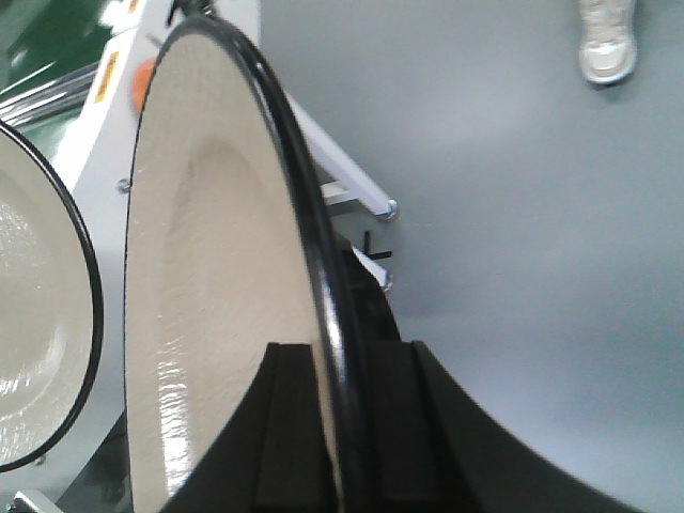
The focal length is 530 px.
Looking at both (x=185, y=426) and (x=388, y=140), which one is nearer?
(x=185, y=426)

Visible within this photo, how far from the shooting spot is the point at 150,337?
0.241 metres

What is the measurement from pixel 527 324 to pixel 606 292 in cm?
17.0

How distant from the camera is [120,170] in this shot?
699mm

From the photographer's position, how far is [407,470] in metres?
0.078

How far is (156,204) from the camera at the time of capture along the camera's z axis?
0.225 m

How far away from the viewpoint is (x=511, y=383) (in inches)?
43.94

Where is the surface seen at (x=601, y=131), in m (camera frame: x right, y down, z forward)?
(0.590, -0.241, 1.192)

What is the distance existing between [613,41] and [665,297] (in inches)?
22.68

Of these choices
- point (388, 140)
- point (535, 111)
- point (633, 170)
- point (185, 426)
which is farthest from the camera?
point (388, 140)

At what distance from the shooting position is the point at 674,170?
1079mm

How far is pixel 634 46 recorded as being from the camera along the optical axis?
120.1cm

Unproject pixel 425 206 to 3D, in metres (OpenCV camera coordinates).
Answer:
(0.229, -0.084, 1.390)

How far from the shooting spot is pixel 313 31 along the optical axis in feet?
6.074

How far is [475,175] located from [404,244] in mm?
250

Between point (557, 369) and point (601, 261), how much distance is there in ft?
0.797

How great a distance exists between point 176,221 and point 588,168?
1.160 metres

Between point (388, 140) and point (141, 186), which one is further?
point (388, 140)

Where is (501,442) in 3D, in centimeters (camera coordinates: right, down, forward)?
(2.4, 3.0, 7.7)

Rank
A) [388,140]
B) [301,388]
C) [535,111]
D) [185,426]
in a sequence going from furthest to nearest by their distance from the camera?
[388,140]
[535,111]
[185,426]
[301,388]

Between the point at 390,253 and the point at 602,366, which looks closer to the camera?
the point at 602,366

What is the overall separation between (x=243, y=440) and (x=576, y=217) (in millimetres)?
1208

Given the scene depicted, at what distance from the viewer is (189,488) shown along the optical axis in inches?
2.83
